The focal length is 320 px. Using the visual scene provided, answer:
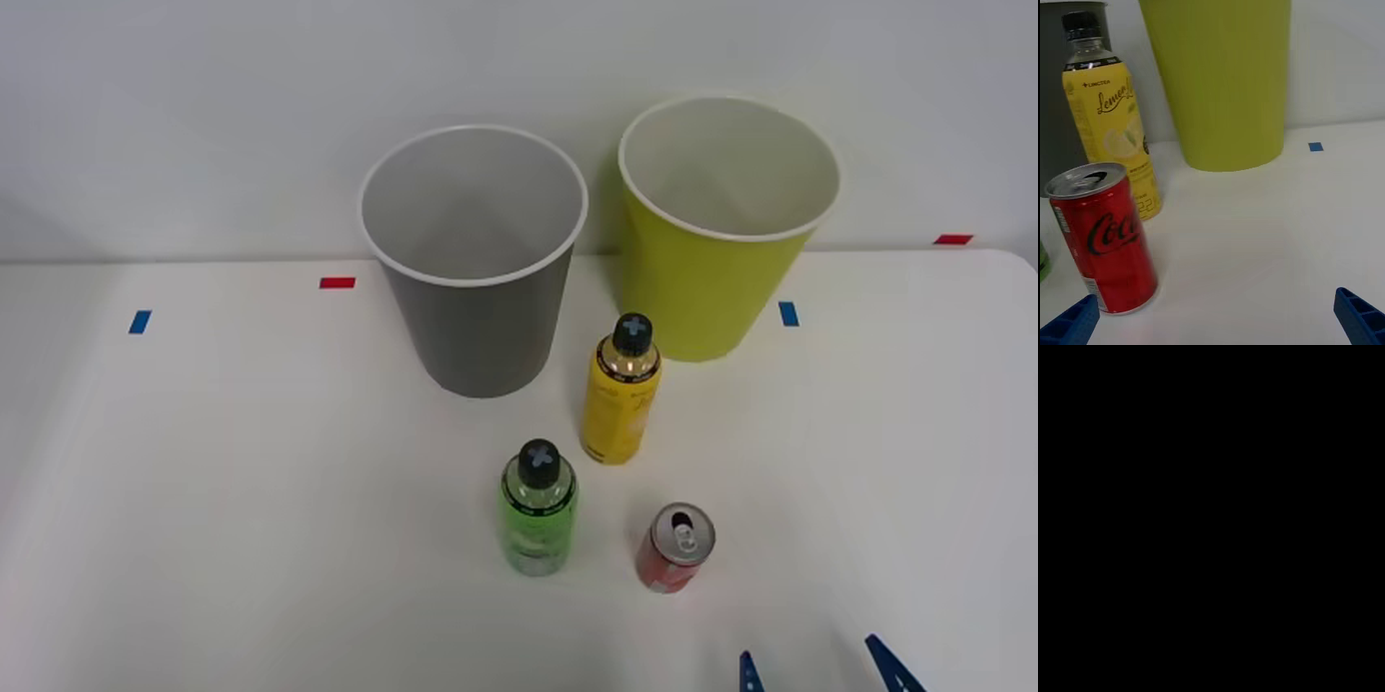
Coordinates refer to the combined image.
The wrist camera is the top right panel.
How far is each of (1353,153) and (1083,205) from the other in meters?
0.387

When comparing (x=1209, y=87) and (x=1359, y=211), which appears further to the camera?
(x=1209, y=87)

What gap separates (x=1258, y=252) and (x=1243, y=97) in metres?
0.211

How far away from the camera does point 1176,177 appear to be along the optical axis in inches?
18.43

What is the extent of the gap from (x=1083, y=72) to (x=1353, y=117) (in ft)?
1.544

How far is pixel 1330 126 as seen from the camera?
584mm

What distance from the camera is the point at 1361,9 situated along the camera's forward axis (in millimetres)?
517

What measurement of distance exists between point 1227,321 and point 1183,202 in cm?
19.4

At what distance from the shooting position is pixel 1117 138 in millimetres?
318

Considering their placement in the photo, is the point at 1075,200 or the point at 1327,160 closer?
the point at 1075,200

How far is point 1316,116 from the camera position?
0.594m

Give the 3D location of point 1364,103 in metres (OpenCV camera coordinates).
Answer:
(0.269, -0.120, 0.576)

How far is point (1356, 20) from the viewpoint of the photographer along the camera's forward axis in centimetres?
52.4

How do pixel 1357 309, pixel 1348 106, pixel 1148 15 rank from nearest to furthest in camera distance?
pixel 1357 309 → pixel 1148 15 → pixel 1348 106

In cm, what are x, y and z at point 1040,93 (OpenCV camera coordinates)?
(-20.3, -9.3, 39.1)

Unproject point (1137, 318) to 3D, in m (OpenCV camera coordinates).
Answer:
(-0.056, 0.109, 0.230)

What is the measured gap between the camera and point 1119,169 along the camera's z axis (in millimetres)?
225

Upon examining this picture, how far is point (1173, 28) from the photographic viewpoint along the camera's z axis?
1.274 feet

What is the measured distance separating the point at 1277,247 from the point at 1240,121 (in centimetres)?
19.5

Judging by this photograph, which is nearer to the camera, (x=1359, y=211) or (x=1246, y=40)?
(x=1359, y=211)

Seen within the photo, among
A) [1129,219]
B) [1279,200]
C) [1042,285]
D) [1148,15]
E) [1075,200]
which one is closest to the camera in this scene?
[1075,200]

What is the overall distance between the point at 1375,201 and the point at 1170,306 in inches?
9.34

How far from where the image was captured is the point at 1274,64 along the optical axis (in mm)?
415
